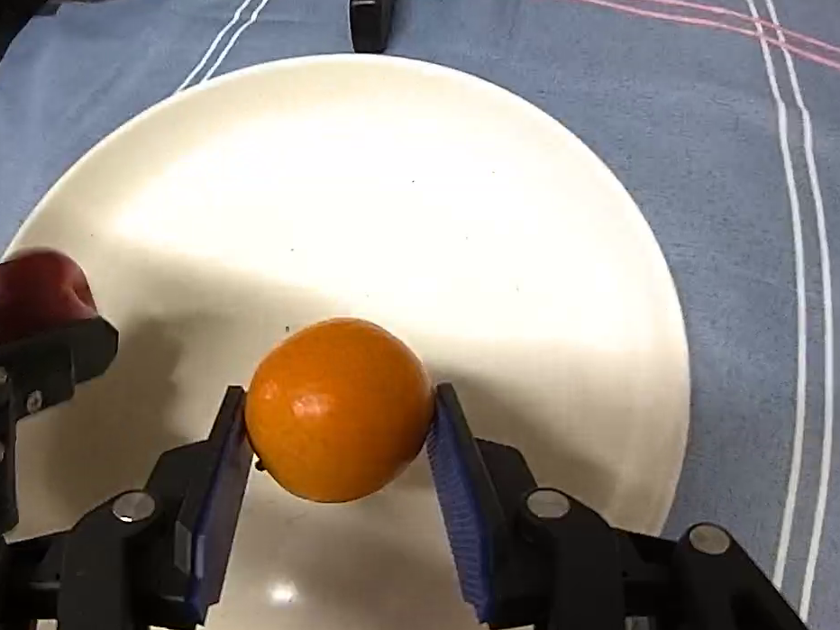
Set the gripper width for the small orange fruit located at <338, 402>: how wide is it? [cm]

About 3.6 cm.

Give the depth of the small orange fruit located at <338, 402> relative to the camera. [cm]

Depth: 9.7 cm.

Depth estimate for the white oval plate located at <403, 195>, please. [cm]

About 21.0 cm.

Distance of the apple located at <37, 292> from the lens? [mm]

142 mm or so.

